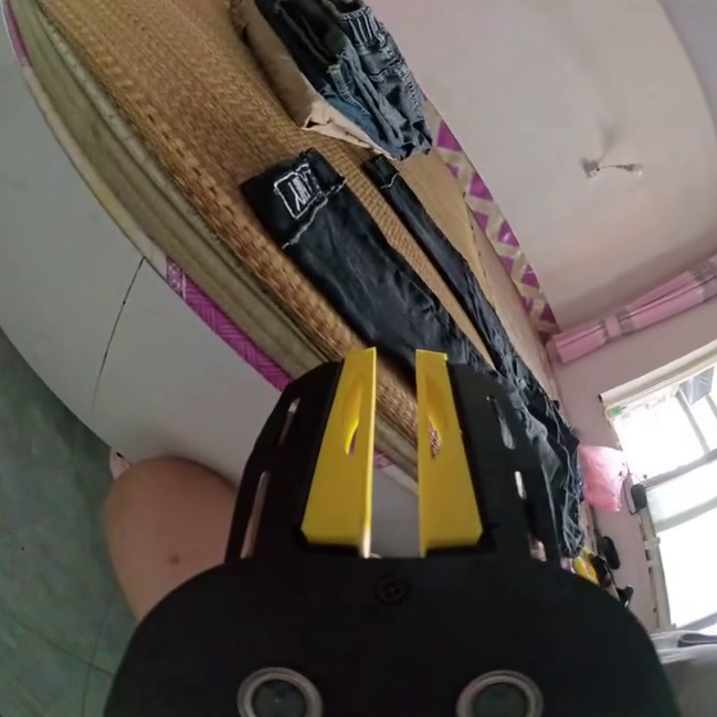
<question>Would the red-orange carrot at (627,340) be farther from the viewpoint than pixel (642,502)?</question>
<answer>Not in the image</answer>
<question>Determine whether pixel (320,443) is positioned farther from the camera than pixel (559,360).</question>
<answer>Nope</answer>
